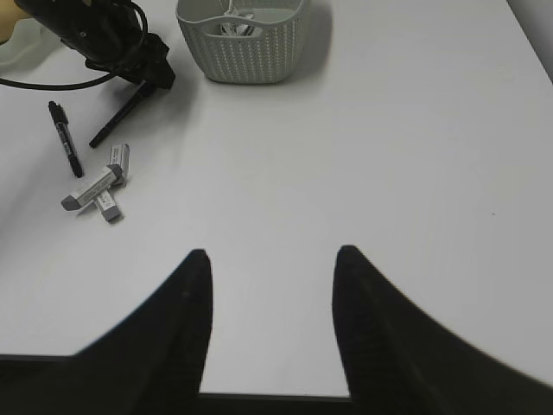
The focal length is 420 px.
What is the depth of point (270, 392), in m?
0.317
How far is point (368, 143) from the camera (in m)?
0.462
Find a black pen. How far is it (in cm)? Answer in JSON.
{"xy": [56, 111], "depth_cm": 52.1}
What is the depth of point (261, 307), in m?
0.357
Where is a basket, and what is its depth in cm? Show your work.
Pixel: (263, 56)
Endpoints: (187, 41), (304, 41)
Apparent span = 304 - 187 = 117 px
Actual span ≈ 13.8 cm
Depth = focal length · actual span / apparent span = 420 · 13.8 / 117 = 49.5 cm
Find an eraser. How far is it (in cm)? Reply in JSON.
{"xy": [112, 172], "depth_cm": 43.4}
